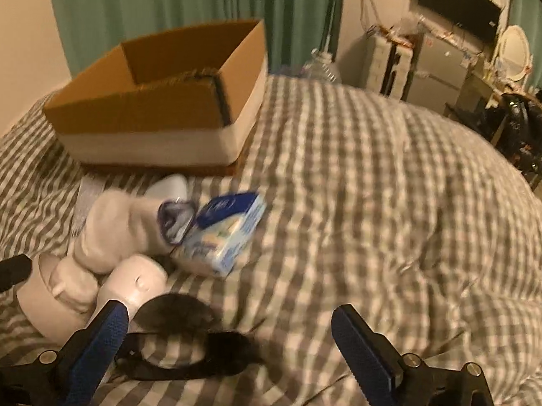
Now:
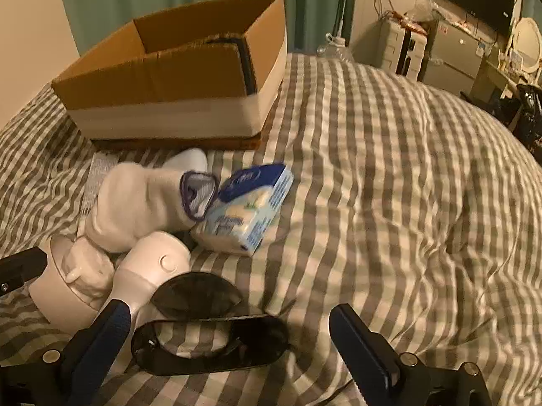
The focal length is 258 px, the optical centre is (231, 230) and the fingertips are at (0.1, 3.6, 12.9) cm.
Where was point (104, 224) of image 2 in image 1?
[91, 246]
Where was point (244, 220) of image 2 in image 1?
[218, 246]
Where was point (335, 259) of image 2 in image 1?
[303, 281]
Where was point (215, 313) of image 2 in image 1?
[190, 329]
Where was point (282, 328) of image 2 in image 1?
[253, 344]
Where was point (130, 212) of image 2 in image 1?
[114, 236]
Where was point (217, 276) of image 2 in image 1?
[193, 297]
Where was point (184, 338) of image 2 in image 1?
[165, 353]
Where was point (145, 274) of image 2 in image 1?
[126, 295]
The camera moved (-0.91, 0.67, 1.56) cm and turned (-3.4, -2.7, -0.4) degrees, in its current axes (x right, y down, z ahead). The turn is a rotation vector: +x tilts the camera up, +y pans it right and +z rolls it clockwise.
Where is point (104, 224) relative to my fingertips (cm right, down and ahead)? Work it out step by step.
Same point in image 1: (91, 246)
Lens distortion: too large to triangulate
Depth by eye ≈ 16.6 cm
Right of the camera ≈ -8.9 cm
Down from the camera ≈ -0.4 cm
From the fingertips = (right, down, depth) − fingertips = (-8.9, -0.4, 16.6) − (0.1, 3.6, 12.9) = (-9.0, -4.0, 3.7) cm
Would closing now pinch that exact spot? no
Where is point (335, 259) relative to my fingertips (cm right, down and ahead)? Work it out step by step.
Same point in image 1: (303, 281)
Lens distortion: too large to triangulate
Depth by eye ≈ 15.8 cm
Right of the camera ≈ 6.8 cm
Down from the camera ≈ 1.9 cm
From the fingertips = (right, down, depth) − fingertips = (6.8, 1.9, 15.8) − (0.1, 3.6, 12.9) = (6.7, -1.7, 2.9) cm
Would closing now pinch that exact spot? no
